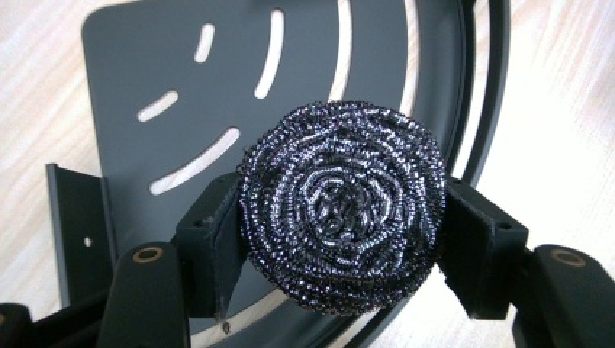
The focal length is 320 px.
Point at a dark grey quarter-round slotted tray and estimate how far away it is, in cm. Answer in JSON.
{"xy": [141, 35], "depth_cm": 18.2}
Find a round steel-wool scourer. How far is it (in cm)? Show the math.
Pixel: (343, 189)
Opposite edges: (341, 102), (341, 313)
Span in pixels = 313 - 102 = 211 px
Real span ~ 5.5 cm
Distance from the camera = focal length * real span / span in pixels = 320 * 5.5 / 211 = 8.3 cm
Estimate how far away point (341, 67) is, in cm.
18.3
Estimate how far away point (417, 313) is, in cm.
16.2
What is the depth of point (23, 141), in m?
0.169
